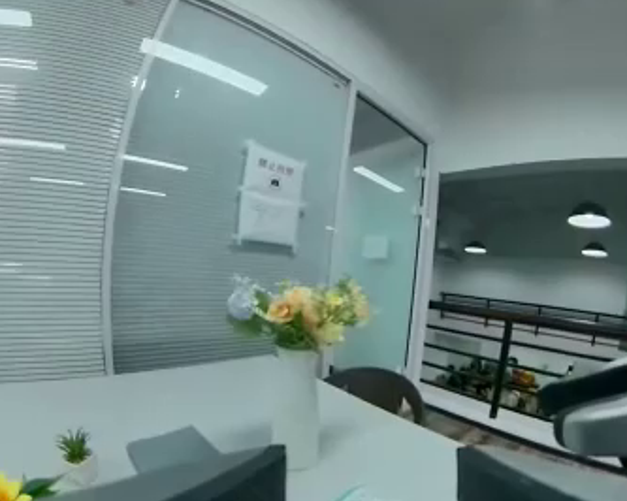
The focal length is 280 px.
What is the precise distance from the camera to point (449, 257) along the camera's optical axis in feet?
13.534

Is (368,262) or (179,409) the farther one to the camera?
(368,262)

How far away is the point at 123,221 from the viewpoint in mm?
1059

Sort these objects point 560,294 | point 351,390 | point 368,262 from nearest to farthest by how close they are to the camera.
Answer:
point 351,390
point 368,262
point 560,294

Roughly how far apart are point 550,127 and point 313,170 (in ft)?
5.856

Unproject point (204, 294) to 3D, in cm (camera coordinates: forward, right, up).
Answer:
(123.8, -47.9, -18.0)

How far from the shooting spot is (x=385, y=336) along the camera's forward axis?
2.170 m

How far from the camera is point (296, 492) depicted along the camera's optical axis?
368mm

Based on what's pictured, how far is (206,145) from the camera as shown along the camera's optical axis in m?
1.258

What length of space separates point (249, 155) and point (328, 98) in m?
0.651

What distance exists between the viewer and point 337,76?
1707mm

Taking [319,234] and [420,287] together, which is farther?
[420,287]

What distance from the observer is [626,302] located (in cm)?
210.4

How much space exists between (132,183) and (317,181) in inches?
35.63

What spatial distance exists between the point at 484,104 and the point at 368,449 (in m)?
2.714

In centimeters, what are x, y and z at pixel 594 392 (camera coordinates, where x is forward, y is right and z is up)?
(9.7, 15.6, -7.5)

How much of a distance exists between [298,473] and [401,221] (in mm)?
2118

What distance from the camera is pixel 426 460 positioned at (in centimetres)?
43.4

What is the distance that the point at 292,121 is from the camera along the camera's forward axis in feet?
4.988

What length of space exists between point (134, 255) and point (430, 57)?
9.284ft

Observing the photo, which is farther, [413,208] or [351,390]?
[413,208]

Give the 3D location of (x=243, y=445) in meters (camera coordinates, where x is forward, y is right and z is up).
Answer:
(0.503, -0.161, -0.386)

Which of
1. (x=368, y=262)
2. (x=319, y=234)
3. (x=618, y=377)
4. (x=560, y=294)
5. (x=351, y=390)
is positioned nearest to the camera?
(x=618, y=377)
